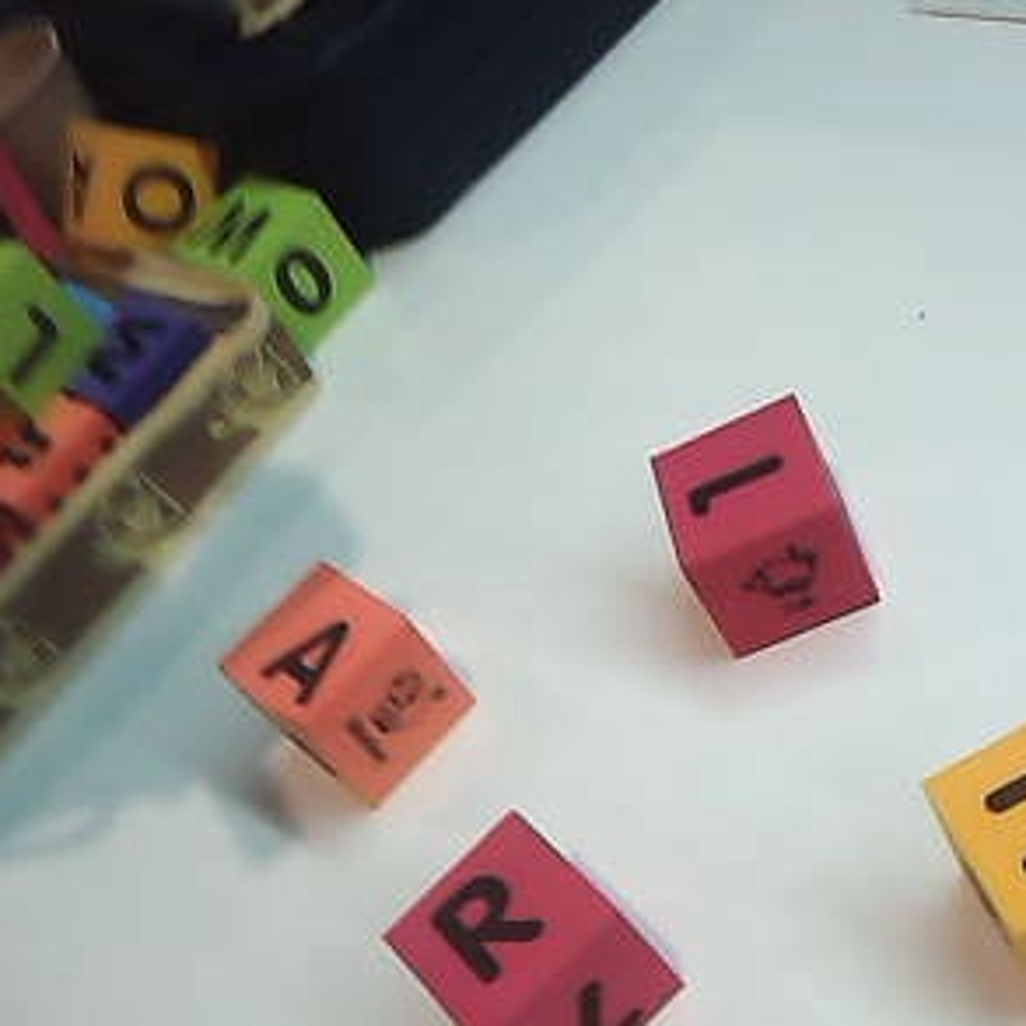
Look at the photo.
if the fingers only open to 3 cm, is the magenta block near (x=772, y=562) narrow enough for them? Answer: No
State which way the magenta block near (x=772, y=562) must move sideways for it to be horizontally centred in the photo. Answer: left
